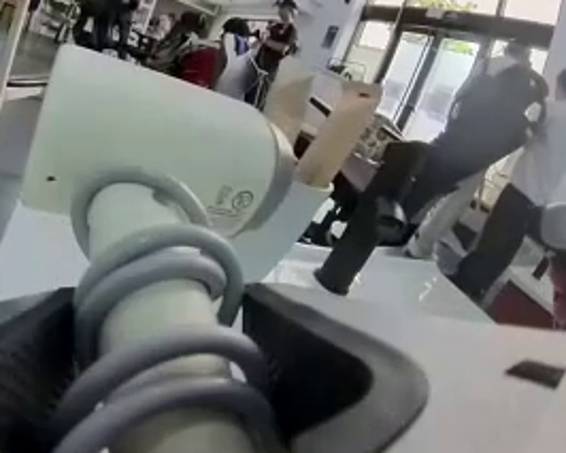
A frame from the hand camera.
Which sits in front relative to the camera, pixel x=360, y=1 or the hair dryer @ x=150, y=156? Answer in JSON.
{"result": "hair dryer @ x=150, y=156"}

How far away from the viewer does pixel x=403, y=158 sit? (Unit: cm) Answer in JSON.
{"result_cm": 34.5}

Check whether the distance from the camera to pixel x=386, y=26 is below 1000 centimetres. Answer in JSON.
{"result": true}

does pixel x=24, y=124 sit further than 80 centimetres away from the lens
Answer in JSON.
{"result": true}

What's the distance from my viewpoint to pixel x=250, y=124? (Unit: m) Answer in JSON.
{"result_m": 0.122}

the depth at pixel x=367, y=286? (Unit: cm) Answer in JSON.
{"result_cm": 43.5}

